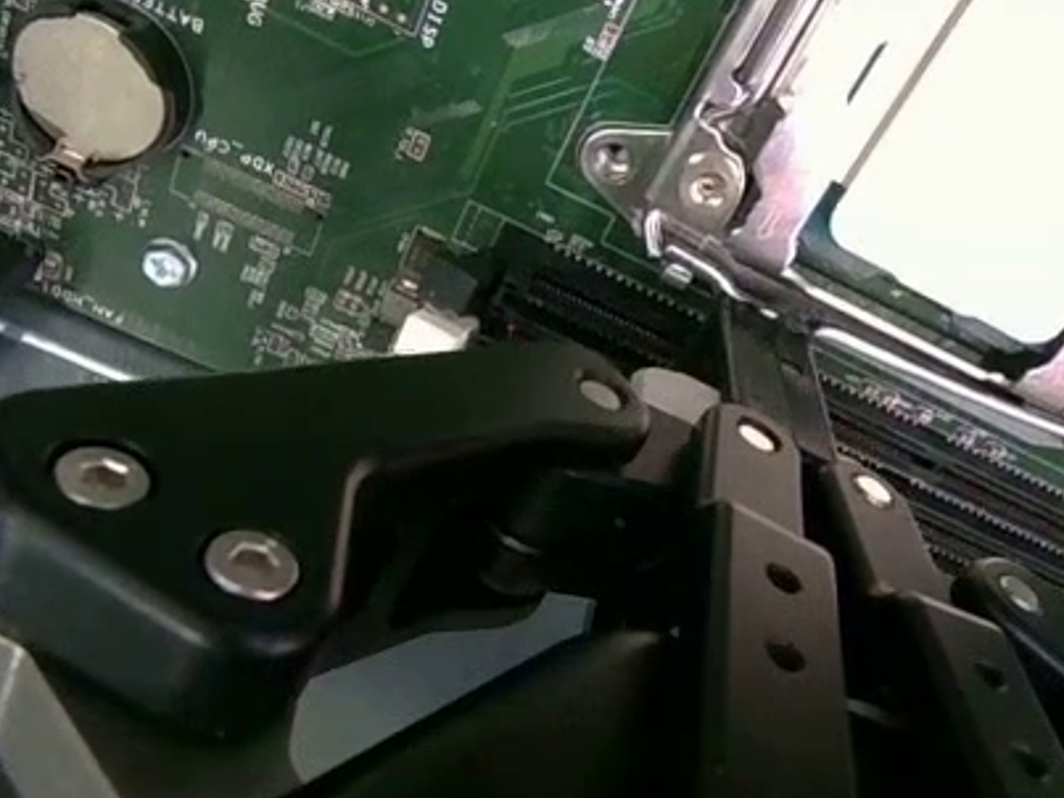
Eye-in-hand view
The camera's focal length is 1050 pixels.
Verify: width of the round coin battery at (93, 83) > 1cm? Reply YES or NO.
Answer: YES
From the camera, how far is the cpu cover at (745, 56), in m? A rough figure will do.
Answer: 0.13
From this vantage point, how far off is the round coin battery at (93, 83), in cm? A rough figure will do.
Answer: 14
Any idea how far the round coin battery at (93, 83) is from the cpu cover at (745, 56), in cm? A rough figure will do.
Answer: 9
